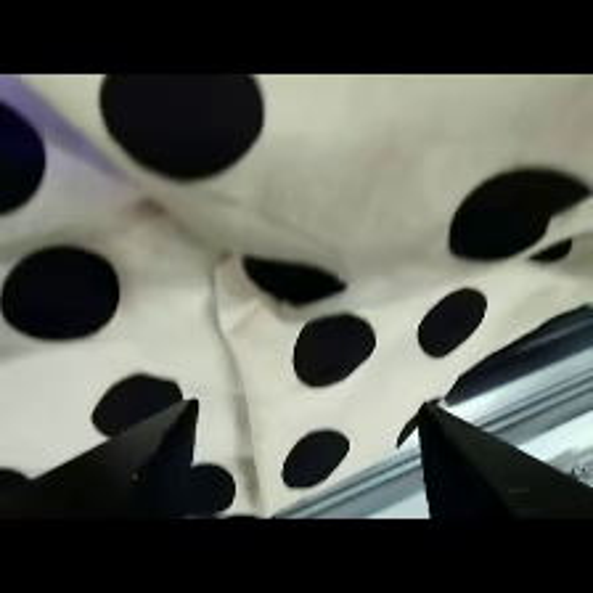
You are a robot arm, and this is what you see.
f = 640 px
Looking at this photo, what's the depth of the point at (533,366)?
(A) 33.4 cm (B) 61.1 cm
A
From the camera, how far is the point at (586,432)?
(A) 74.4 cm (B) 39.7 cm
B
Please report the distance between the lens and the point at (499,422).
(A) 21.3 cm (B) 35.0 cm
B
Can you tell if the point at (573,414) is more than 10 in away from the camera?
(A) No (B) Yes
B
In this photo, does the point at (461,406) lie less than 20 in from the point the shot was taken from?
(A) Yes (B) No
A
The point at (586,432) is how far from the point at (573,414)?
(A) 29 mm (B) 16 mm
A
